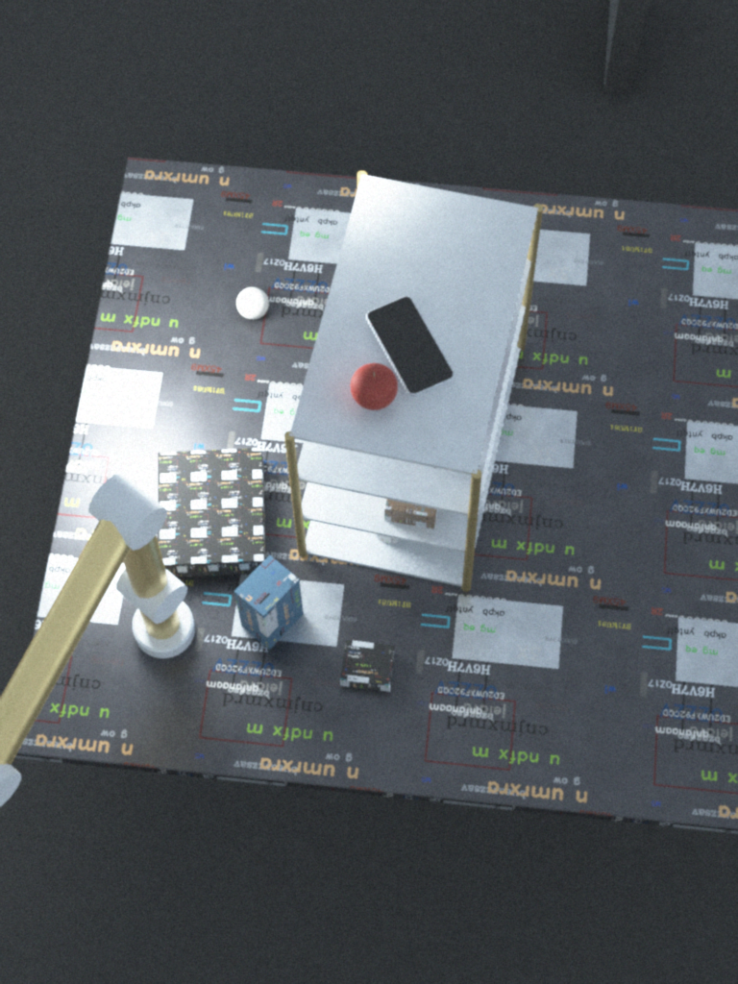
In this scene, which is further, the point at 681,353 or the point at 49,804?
the point at 49,804

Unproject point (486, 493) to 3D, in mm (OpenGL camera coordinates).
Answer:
(201, -2, -3181)

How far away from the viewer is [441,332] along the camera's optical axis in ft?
9.236

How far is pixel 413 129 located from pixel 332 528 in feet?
5.211

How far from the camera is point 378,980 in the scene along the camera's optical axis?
11.824ft

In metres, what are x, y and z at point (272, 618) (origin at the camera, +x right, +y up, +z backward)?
(-0.154, -0.202, -2.978)

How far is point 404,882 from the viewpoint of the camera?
3683mm

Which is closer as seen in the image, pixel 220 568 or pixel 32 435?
pixel 220 568

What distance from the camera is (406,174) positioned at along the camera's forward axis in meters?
4.385

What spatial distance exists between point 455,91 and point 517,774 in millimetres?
2063

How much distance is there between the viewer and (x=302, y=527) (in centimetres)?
303.3

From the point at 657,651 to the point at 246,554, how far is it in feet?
2.283

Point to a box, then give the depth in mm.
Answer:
[269,602], 2945 mm

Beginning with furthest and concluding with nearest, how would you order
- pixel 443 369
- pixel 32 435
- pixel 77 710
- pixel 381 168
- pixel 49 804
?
pixel 381 168
pixel 32 435
pixel 49 804
pixel 77 710
pixel 443 369

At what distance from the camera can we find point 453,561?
123.17 inches

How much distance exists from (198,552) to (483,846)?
1.006m

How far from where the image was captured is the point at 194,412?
3.262m

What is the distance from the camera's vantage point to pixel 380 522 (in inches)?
118.19
